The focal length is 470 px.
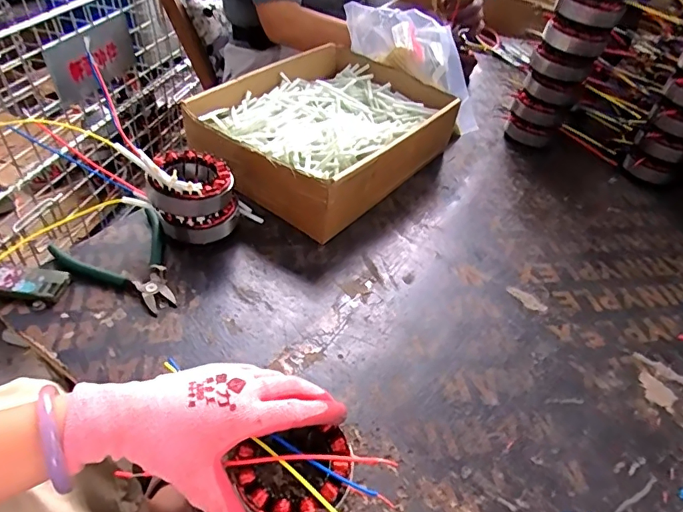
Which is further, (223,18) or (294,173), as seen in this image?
(223,18)

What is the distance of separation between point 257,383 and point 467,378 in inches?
8.27

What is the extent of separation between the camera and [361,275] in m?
0.53

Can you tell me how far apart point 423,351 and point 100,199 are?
0.99 m

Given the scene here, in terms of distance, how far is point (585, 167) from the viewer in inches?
29.48

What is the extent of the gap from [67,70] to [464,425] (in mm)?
974

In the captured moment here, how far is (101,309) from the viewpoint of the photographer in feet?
1.51

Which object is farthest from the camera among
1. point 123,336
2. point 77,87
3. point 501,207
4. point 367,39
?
point 77,87

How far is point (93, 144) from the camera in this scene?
1.10 metres

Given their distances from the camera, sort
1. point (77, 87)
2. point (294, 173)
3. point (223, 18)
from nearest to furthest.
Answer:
point (294, 173), point (77, 87), point (223, 18)

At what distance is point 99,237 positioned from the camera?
527mm

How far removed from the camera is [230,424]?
316 millimetres

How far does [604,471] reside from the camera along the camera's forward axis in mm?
398

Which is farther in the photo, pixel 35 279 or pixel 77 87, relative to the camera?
pixel 77 87

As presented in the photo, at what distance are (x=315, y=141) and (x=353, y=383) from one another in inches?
11.51

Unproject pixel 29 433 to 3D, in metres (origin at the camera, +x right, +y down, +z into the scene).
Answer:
(-0.195, 0.111, 0.295)

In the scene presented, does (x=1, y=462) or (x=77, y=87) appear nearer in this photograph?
(x=1, y=462)

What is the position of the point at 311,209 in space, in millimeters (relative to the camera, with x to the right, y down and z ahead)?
(-33, -51, 525)

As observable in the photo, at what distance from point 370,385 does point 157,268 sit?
9.94 inches

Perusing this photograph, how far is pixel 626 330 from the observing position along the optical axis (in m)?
0.51

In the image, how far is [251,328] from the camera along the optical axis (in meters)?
0.47

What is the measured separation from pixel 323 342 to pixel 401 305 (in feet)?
0.32

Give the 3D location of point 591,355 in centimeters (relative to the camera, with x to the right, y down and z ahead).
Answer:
(25.4, 10.1, 48.2)
